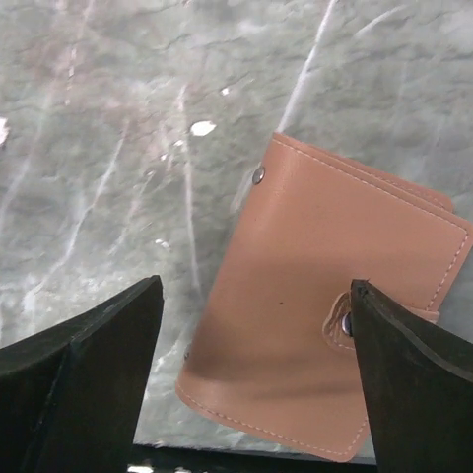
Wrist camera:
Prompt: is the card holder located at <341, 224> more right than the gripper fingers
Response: yes

